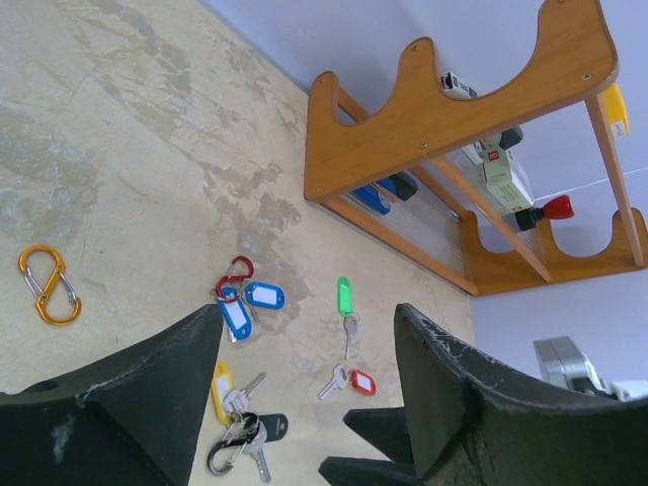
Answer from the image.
Suppose the picture is mirrored left-to-right. Is the red clip at column 236, row 278 then to the left or right of the green-tagged silver key at column 350, row 325? -> Right
If a divider is placed between the red-tagged silver key at column 337, row 376 and the red clip at column 236, row 278, on which side of it in the image does the red-tagged silver key at column 337, row 376 end up, right or left? -> Right
Which of the red-tagged silver key at column 337, row 376 or the red clip at column 236, row 278 leaves more empty space between itself and the bottom of the image? -> The red clip
